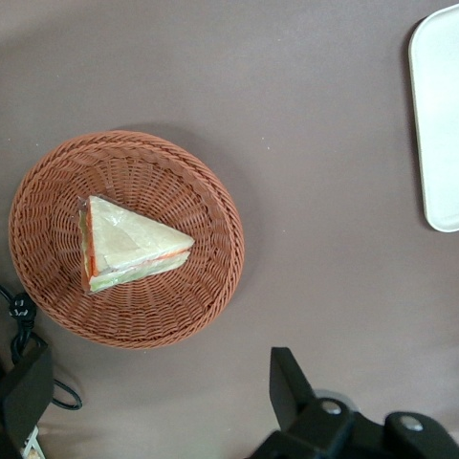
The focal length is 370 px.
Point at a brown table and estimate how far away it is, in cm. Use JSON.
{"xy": [303, 143], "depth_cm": 46.0}
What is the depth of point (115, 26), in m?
0.418
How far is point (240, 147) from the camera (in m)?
0.464
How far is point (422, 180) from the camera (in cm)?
47.2
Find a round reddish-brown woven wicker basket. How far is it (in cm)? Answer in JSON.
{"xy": [37, 191], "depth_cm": 44.9}
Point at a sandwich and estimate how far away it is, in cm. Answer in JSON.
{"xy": [130, 244], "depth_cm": 42.3}
